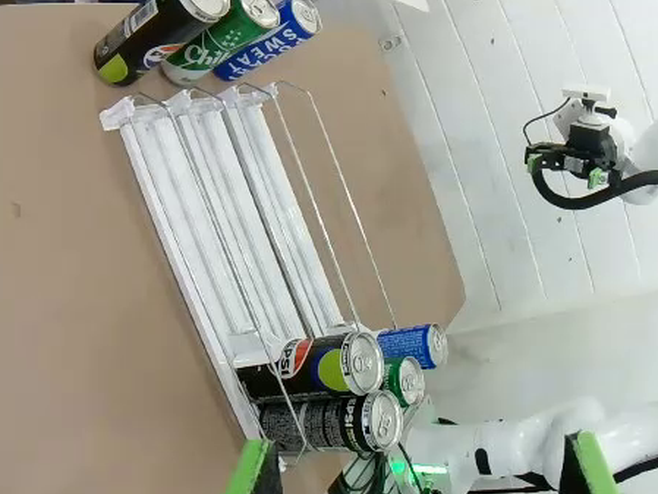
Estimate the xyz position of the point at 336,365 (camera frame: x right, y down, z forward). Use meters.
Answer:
(0.006, 0.096, 0.425)

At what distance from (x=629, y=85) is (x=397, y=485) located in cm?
155.4

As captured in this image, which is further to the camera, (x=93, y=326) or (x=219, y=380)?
(x=219, y=380)

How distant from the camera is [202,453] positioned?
0.453m

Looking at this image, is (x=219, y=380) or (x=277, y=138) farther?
(x=277, y=138)

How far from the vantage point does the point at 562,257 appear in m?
1.865

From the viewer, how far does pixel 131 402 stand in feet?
1.338

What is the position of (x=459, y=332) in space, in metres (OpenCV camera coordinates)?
(0.539, 0.348, 2.133)

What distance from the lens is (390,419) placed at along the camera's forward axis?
0.450 metres

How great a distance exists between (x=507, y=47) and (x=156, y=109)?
1657 mm

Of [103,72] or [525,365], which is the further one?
[525,365]

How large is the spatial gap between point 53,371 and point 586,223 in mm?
1855

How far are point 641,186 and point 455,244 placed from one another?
136.4 centimetres

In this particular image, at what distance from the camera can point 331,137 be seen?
777 mm

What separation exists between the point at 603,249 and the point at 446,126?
0.756 m

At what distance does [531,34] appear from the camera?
1.746m

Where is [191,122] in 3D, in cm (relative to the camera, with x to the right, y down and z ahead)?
(-14.3, -13.1, 53.3)

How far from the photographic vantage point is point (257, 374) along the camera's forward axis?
1.560 ft

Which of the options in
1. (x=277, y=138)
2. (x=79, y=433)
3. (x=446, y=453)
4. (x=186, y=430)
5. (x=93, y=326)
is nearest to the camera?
(x=79, y=433)

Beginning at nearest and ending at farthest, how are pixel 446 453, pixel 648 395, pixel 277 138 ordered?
pixel 277 138, pixel 446 453, pixel 648 395

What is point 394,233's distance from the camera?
34.30 inches

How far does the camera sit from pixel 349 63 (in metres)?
0.885

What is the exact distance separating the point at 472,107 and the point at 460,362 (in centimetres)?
104.1
